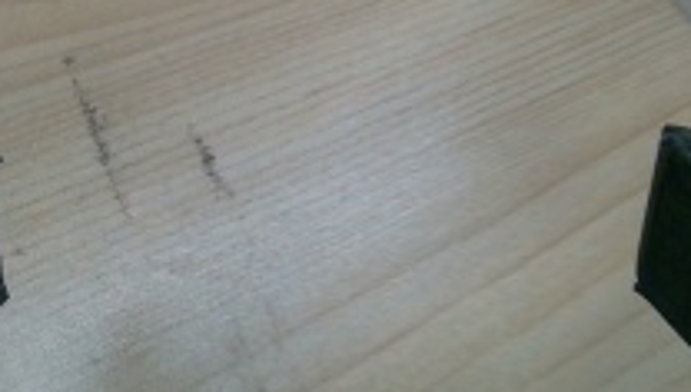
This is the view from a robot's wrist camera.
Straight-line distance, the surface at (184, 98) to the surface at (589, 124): 3.7 in.
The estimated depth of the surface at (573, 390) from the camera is 6.1 in.
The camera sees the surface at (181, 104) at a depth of 6.4 in.
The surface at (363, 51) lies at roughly 6.8 in from the camera.
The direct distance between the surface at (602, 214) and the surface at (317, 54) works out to 2.9 in.
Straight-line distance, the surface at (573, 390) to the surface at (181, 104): 4.0 in.
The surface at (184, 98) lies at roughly 6.4 in from the camera.
